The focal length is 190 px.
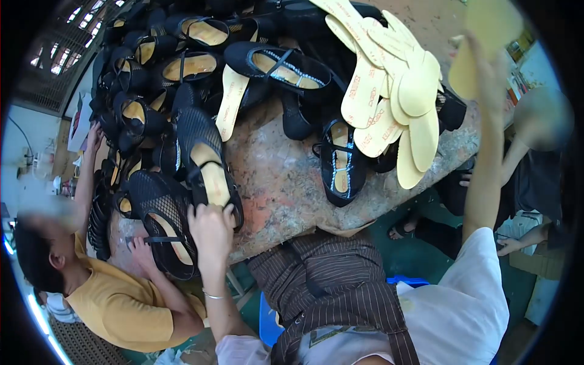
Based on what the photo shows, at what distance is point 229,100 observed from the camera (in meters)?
0.374

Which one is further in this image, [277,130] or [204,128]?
[277,130]

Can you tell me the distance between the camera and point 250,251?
446mm

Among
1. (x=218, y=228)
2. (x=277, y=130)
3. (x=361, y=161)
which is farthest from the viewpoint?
(x=277, y=130)

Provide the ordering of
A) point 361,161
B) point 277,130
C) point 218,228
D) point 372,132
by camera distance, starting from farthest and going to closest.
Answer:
point 277,130
point 361,161
point 218,228
point 372,132

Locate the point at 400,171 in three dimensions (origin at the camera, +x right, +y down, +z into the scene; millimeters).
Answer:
(176, -21, 255)

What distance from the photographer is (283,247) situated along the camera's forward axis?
1.682 ft

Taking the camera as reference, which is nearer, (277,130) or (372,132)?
(372,132)

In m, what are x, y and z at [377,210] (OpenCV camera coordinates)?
(0.196, 0.056, 0.376)

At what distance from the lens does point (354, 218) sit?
1.254 feet

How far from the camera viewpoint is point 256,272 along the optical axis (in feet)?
1.667

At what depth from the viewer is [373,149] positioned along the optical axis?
24.2 cm

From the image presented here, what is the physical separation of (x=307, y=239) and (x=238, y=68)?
46.1 cm

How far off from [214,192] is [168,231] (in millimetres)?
135

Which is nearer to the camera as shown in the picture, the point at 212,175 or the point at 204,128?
the point at 204,128

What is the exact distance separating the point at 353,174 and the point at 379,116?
157 millimetres

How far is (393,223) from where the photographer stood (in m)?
0.967

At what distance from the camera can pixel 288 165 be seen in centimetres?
42.5

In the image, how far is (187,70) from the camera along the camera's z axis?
379mm

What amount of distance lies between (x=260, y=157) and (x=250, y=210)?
0.129m

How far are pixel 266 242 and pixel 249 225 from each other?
58 mm

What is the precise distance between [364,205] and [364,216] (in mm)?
23

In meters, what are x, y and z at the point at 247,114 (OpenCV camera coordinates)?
(-0.103, -0.181, 0.448)
